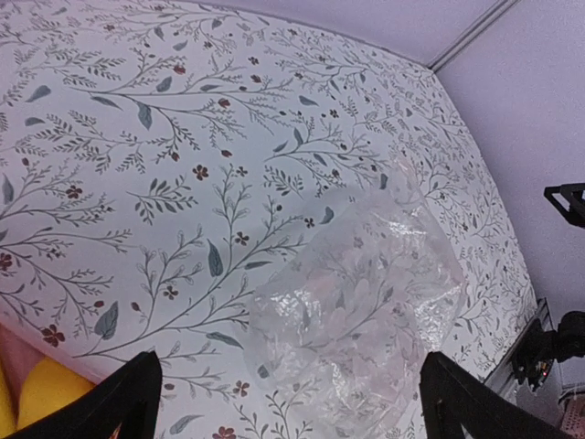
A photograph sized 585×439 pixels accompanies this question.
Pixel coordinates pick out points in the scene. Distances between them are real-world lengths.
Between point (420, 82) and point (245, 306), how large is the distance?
67.5 centimetres

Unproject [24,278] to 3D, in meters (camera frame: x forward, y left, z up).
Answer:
(0.188, 0.217, -0.052)

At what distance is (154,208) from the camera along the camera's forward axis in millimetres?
268

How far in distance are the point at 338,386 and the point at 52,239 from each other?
0.30 meters

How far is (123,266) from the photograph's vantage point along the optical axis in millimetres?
236

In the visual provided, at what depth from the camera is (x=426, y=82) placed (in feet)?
2.29

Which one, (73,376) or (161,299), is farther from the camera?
(161,299)

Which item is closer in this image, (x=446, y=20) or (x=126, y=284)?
(x=126, y=284)

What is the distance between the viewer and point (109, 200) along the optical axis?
24.9cm

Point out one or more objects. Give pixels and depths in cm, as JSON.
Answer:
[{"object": "crinkled zip-top bag", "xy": [366, 310], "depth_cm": 33.5}]

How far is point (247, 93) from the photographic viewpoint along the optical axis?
379mm

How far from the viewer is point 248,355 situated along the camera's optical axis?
0.26 metres

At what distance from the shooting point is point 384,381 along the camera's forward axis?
308 millimetres

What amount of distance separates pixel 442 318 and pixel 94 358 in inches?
16.59

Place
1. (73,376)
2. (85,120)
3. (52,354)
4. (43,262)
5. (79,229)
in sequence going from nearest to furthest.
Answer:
(73,376) < (52,354) < (43,262) < (79,229) < (85,120)

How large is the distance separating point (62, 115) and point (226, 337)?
0.902 ft

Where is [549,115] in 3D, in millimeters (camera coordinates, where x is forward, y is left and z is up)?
(558, -644, 246)

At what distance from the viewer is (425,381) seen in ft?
0.29
